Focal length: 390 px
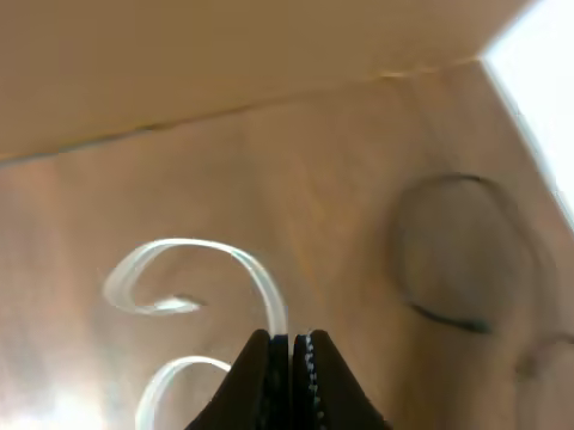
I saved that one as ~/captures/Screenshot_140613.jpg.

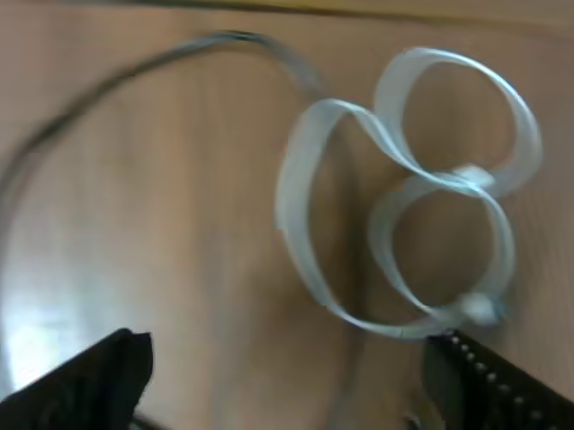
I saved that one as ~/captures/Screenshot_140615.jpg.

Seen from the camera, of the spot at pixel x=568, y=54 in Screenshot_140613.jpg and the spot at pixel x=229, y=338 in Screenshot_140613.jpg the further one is the spot at pixel x=568, y=54 in Screenshot_140613.jpg.
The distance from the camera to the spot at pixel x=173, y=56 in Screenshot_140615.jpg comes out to 9.2 in.
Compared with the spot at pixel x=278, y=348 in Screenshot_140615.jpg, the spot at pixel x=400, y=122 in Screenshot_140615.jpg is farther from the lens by 1.8 in.
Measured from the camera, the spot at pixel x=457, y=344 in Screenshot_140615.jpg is 3.5 in away.
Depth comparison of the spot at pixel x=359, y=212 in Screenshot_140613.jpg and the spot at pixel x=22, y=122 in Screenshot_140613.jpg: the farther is the spot at pixel x=359, y=212 in Screenshot_140613.jpg.
